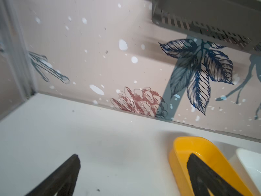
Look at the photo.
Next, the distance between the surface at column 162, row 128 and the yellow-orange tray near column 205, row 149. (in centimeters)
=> Straight line: 15.2 centimeters.
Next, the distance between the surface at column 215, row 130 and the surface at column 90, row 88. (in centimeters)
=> Straight line: 63.1 centimeters.
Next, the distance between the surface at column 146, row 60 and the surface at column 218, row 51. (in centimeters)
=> Straight line: 24.6 centimeters.
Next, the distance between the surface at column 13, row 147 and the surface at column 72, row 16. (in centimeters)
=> Straight line: 37.6 centimeters.
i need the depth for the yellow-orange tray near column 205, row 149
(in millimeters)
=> Depth: 358 millimeters.
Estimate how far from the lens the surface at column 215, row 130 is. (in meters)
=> The depth is 0.546 meters.
